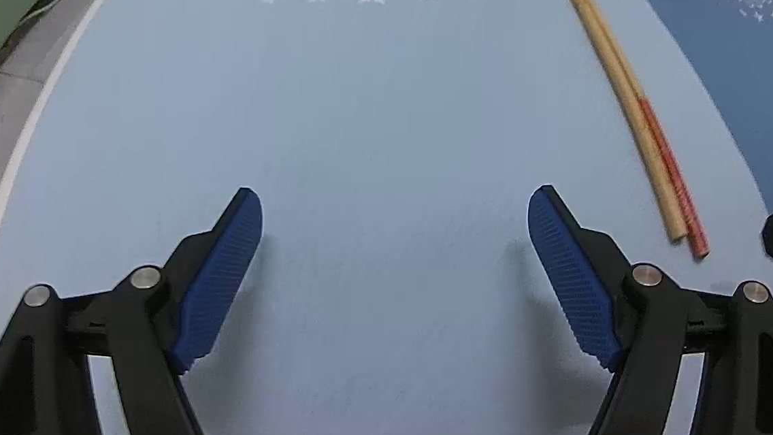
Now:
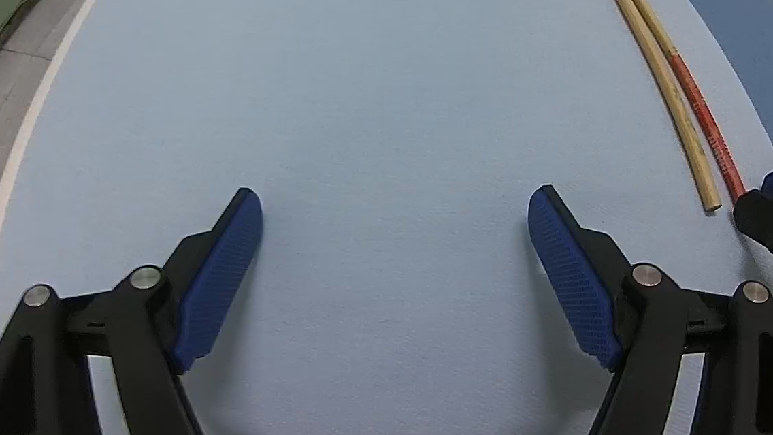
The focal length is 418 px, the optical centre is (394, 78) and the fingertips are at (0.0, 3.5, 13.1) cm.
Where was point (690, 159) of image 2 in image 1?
[656, 190]
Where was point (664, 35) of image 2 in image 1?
[630, 67]
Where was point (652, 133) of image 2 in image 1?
[621, 161]
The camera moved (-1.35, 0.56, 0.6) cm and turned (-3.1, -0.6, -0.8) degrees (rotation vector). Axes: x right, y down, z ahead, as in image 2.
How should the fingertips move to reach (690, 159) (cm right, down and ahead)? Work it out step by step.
Same point in image 1: (656, 190)
Lens distortion: too large to triangulate
Depth by eye ≈ 13.8 cm
Right of the camera ≈ 12.2 cm
Down from the camera ≈ 3.3 cm
Offset = (right, down, depth) - fingertips = (12.2, 3.3, 13.8) - (0.0, 3.5, 13.1) = (12.2, -0.2, 0.7) cm
Between the fingers? no
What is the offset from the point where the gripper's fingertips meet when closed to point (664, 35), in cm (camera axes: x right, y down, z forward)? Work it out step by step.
Same point in image 1: (630, 67)
Lens distortion: too large to triangulate
Depth by eye ≈ 17.7 cm
Right of the camera ≈ 13.5 cm
Down from the camera ≈ -2.1 cm
Offset = (right, down, depth) - fingertips = (13.5, -2.1, 17.7) - (0.0, 3.5, 13.1) = (13.5, -5.6, 4.6) cm
Between the fingers? no
